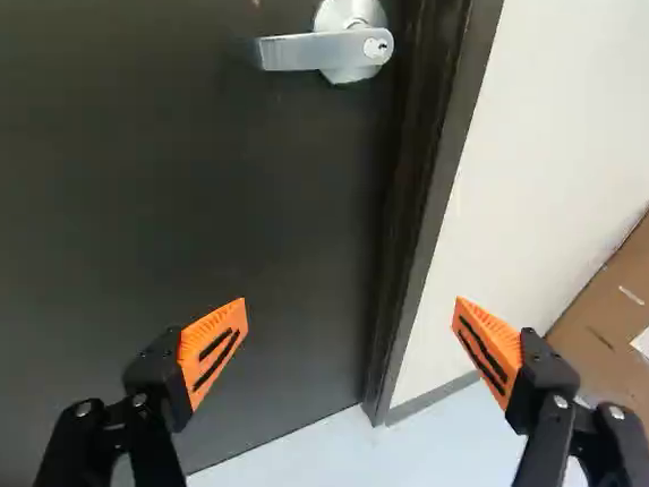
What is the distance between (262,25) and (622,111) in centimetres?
54.3

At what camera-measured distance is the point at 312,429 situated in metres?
0.854

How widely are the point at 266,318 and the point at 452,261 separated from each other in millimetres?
355

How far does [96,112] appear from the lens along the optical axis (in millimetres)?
265

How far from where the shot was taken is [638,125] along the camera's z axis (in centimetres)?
40.7

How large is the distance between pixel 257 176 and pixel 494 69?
0.981 ft

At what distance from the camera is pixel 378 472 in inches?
29.89

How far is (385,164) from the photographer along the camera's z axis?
0.382m

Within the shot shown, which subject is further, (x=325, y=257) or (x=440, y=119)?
(x=325, y=257)

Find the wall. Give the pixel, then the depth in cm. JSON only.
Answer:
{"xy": [539, 129], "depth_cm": 35.1}

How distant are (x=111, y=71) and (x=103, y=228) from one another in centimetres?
17.0

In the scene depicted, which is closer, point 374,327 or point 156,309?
point 156,309

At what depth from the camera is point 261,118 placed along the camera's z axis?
0.305 meters

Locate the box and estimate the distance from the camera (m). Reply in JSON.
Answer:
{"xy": [618, 334], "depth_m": 0.685}

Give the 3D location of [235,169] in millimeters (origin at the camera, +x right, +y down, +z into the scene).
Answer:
(-106, -88, 330)

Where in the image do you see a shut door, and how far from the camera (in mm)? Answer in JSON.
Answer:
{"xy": [176, 176], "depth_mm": 318}

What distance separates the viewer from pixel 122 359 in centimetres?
45.7

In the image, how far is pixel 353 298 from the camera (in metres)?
0.547

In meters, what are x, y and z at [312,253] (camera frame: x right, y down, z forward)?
(-0.020, 0.016, 0.443)

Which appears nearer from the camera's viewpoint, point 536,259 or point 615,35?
point 615,35
